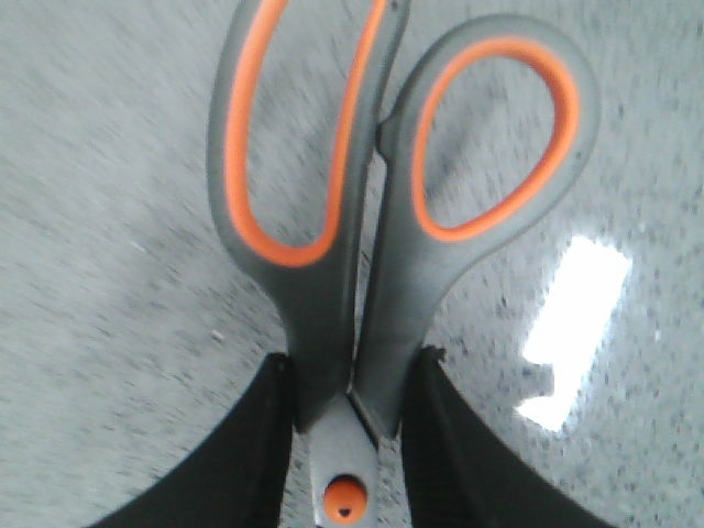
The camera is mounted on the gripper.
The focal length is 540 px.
In this image, the depth of the surface at column 481, row 242 is roughly four inches.
The surface at column 10, row 67 and the surface at column 151, row 99 sit about three inches from each other.
For the surface at column 619, row 198 versus the surface at column 11, row 46, closer to the camera is the surface at column 619, row 198.
A string stretched from the surface at column 626, row 182 to the surface at column 11, row 46 would measure ten inches.
distance from the surface at column 619, row 198 to the surface at column 481, row 242 is roughly five inches
